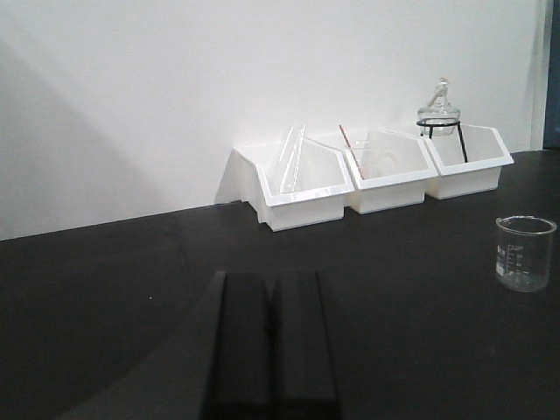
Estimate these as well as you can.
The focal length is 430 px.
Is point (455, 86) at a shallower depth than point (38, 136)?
No.
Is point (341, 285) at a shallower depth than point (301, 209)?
Yes.
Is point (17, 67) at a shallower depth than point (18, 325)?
No.
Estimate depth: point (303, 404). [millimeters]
About 71 millimeters.
